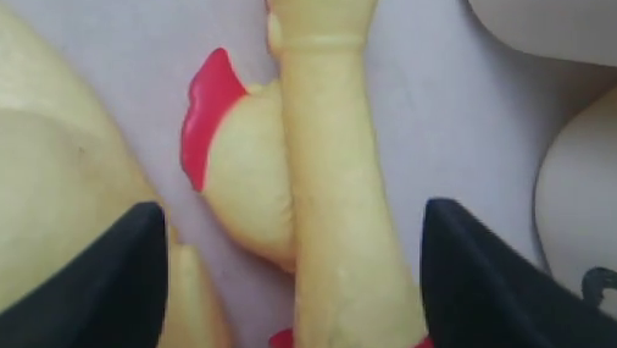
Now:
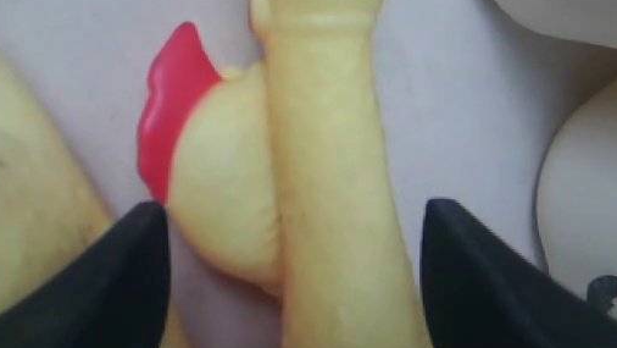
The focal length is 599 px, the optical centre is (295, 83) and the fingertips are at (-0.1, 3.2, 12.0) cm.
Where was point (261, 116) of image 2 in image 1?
[278, 121]
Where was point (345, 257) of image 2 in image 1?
[342, 228]
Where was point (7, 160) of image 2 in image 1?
[85, 149]
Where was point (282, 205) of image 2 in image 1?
[294, 192]
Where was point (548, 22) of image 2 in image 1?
[528, 42]
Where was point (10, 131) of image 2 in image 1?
[86, 130]
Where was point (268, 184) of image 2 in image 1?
[284, 176]
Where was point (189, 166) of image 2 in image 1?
[220, 161]
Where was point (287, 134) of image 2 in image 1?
[296, 133]
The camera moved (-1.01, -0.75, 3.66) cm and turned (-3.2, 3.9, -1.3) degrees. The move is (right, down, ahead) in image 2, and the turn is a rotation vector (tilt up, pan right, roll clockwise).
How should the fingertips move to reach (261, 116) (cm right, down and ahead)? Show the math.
In image 1: (278, 121)
Lens distortion: small
With the camera's turn undone = (278, 121) rotated by (3.2, -3.9, 1.3) degrees = (237, 87)
Shift in y = 87 - 116 = -29 px
Pixels from centre = 87 - 83 = 4 px
Depth = (focal length · move down - pixels from centre · move ahead) / shift = (599 · (-0.75) - 4 · 3.66) / (-29) = (-449.25 - 14.64) / (-29) = -463.89 / (-29) = 16.0 cm
Right of the camera = (x - centre x) · depth / focal length = (261 - 295) · 16.0 / 599 = -0.9 cm
Down from the camera = (y - centre y) · depth / focal length = (116 - 83) · 16.0 / 599 = 0.9 cm
Offset = (right, down, depth) - fingertips = (-0.9, 0.9, 16.0) - (-0.1, 3.2, 12.0) = (-0.8, -2.3, 4.0) cm
Between the fingers? no
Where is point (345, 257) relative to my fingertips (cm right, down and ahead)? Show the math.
In image 1: (342, 228)
Lens distortion: small
With the camera's turn undone = (342, 228) rotated by (3.2, -3.9, 1.3) degrees = (298, 193)
Shift in y = 193 - 257 = -64 px
Pixels from centre = 193 - 83 = 110 px
Depth = (focal length · move down - pixels from centre · move ahead) / shift = (599 · (-0.75) - 110 · 3.66) / (-64) = (-449.25 - 402.6) / (-64) = -851.85 / (-64) = 13.3 cm
Right of the camera = (x - centre x) · depth / focal length = (345 - 295) · 13.3 / 599 = 1.1 cm
Down from the camera = (y - centre y) · depth / focal length = (257 - 83) · 13.3 / 599 = 3.9 cm
Offset = (right, down, depth) - fingertips = (1.1, 3.9, 13.3) - (-0.1, 3.2, 12.0) = (1.2, 0.7, 1.3) cm
Between the fingers? maybe
